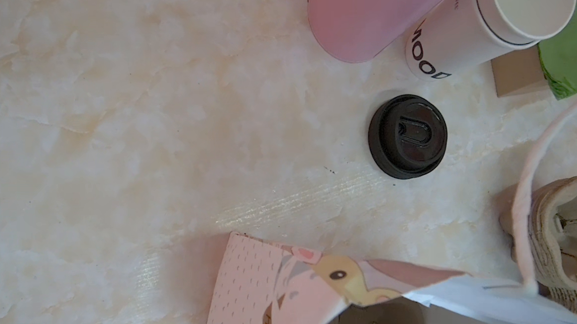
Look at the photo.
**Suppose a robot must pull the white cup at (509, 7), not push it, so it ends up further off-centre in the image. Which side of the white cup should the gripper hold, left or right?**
right

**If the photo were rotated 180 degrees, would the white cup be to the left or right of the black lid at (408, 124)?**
left

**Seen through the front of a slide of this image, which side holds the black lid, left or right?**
right

